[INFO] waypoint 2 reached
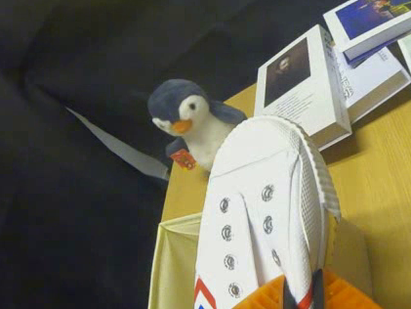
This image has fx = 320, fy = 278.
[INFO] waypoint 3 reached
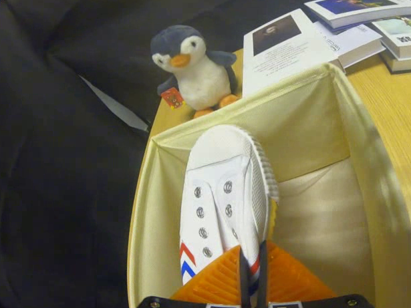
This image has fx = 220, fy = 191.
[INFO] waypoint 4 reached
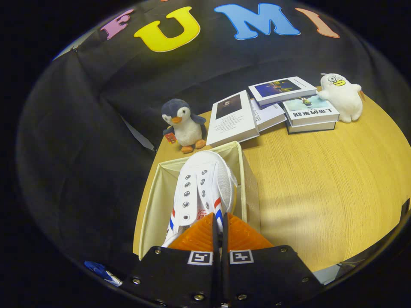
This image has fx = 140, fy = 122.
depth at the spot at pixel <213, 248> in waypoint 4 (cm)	7.6
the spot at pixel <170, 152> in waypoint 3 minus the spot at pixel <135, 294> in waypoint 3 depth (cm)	9.9
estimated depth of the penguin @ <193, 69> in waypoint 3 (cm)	39.5
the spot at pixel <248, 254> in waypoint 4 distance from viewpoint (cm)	6.1
